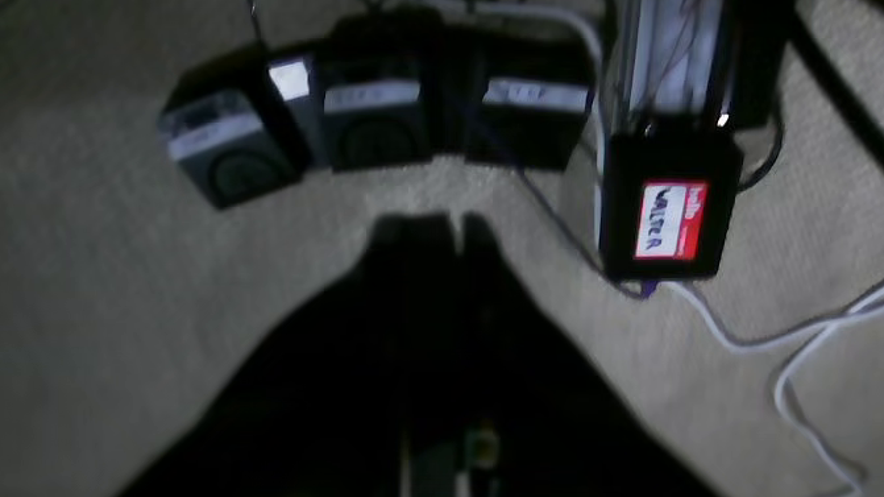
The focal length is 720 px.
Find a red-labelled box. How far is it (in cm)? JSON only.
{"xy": [669, 219], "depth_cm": 59.0}
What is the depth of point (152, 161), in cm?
64.5
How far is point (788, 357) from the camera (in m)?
0.805
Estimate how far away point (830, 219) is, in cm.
69.4
